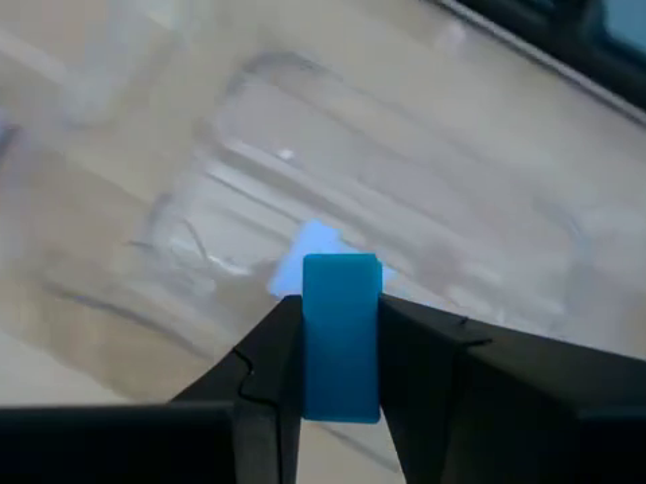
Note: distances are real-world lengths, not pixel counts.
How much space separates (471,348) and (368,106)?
0.213 meters

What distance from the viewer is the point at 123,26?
24.3 cm

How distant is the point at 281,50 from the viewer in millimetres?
252

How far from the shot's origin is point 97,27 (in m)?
0.241

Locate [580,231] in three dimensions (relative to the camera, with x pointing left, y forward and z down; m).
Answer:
(-0.149, 0.261, -0.006)

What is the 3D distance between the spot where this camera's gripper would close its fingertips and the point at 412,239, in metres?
0.148

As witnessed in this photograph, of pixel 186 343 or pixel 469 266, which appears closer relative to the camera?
pixel 186 343

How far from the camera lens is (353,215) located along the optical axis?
24.7 cm

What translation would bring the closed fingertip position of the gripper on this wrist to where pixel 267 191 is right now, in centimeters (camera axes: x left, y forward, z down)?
(3.6, 13.3, -4.6)

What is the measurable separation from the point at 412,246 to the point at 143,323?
0.152 m

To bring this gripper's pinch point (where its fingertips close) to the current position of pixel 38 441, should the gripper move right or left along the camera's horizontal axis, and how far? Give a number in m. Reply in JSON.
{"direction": "left", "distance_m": 0.027}

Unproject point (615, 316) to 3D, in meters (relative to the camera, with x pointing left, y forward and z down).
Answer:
(-0.167, 0.258, 0.043)

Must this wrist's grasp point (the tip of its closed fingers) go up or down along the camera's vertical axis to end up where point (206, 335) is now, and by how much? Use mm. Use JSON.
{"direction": "down", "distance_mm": 31}

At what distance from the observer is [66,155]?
23.1 centimetres

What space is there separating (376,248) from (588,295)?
4.96 inches

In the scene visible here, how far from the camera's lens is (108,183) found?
0.232 meters

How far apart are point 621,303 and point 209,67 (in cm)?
27.2

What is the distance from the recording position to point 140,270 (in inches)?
9.03

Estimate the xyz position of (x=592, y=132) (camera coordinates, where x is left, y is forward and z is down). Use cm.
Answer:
(-16.1, 26.9, -6.6)

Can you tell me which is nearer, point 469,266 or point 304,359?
point 304,359

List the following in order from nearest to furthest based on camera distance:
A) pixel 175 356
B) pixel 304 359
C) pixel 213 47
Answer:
pixel 304 359, pixel 175 356, pixel 213 47

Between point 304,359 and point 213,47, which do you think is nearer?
point 304,359

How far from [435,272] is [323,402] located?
0.555 ft

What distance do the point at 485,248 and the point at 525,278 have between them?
29 millimetres

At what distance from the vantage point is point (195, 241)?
0.235 metres

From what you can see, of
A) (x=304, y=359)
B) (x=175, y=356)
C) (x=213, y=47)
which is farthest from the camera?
(x=213, y=47)

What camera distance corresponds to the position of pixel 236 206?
9.42 inches
